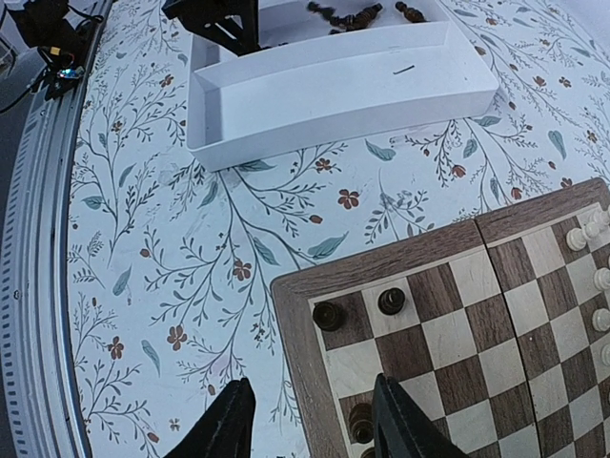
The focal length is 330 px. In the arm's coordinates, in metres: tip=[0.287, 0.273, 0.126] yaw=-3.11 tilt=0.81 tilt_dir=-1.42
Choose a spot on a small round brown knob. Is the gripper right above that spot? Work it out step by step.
Small round brown knob: at (327, 314)
Spot straight below the gripper: (329, 370)
Gap right in the picture: about 0.000 m
Gap up in the picture: about 0.033 m
Picture right, in the arm's axes = (cos(yaw), sin(yaw)) = (cos(-3.11), sin(-3.11)) = (-1.000, -0.032)
Picture up, in the arm's axes = (-sin(yaw), cos(yaw)) = (0.032, -1.000)
Move = gap right * picture right + gap up * picture up = 0.000 * (-1.000, -0.032) + 0.033 * (0.032, -1.000) = (0.001, -0.033) m
Target = tip + move = (0.287, 0.273) + (0.001, -0.033) = (0.288, 0.240) m
Length of the move = sqrt(0.001^2 + (-0.033)^2) = 0.033 m
Lined up (within 0.02 m)? 0.033 >= 0.02, so no
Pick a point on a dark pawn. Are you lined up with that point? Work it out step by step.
Dark pawn: at (412, 14)
Spot straight below the gripper: (329, 370)
Gap right in the picture: about 0.110 m
Gap up in the picture: about 0.340 m
Picture right, in the arm's axes = (cos(yaw), sin(yaw)) = (cos(-3.11), sin(-3.11)) = (-1.000, -0.032)
Picture up, in the arm's axes = (-sin(yaw), cos(yaw)) = (0.032, -1.000)
Move = gap right * picture right + gap up * picture up = 0.110 * (-1.000, -0.032) + 0.340 * (0.032, -1.000) = (-0.099, -0.344) m
Target = tip + move = (0.287, 0.273) + (-0.099, -0.344) = (0.188, -0.071) m
Length of the move = sqrt((-0.099)^2 + (-0.344)^2) = 0.358 m
Lined up (within 0.02 m)? 0.358 >= 0.02, so no
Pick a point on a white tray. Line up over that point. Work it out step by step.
White tray: at (322, 88)
Spot straight below the gripper: (329, 370)
Gap right in the picture: about 0.002 m
Gap up in the picture: about 0.236 m
Picture right, in the arm's axes = (cos(yaw), sin(yaw)) = (cos(-3.11), sin(-3.11)) = (-1.000, -0.032)
Picture up, in the arm's axes = (-sin(yaw), cos(yaw)) = (0.032, -1.000)
Move = gap right * picture right + gap up * picture up = 0.002 * (-1.000, -0.032) + 0.236 * (0.032, -1.000) = (0.006, -0.236) m
Target = tip + move = (0.287, 0.273) + (0.006, -0.236) = (0.293, 0.037) m
Length of the move = sqrt(0.006^2 + (-0.236)^2) = 0.236 m
Lined up before moving (within 0.02 m)? 0.236 >= 0.02, so no
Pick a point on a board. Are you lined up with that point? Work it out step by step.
Board: at (492, 343)
Spot straight below the gripper: (329, 370)
Gap right in the picture: about 0.102 m
Gap up in the picture: about 0.006 m
Picture right, in the arm's axes = (cos(yaw), sin(yaw)) = (cos(-3.11), sin(-3.11)) = (-1.000, -0.032)
Picture up, in the arm's axes = (-sin(yaw), cos(yaw)) = (0.032, -1.000)
Move = gap right * picture right + gap up * picture up = 0.102 * (-1.000, -0.032) + 0.006 * (0.032, -1.000) = (-0.102, -0.009) m
Target = tip + move = (0.287, 0.273) + (-0.102, -0.009) = (0.185, 0.264) m
Length of the move = sqrt((-0.102)^2 + (-0.009)^2) = 0.102 m
Lined up (within 0.02 m)? 0.102 >= 0.02, so no
